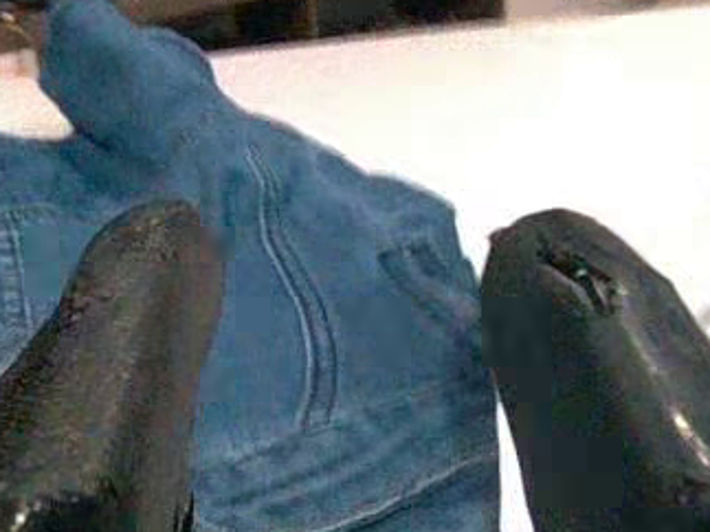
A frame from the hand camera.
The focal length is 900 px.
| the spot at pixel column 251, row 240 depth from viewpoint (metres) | 0.338 |
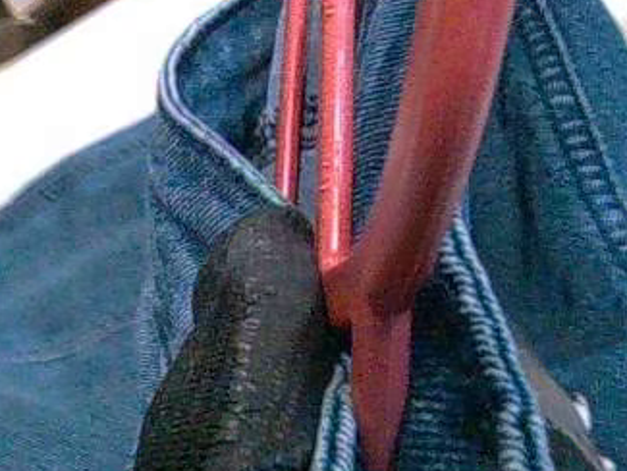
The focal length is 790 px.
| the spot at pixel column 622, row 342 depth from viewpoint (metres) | 0.136 |
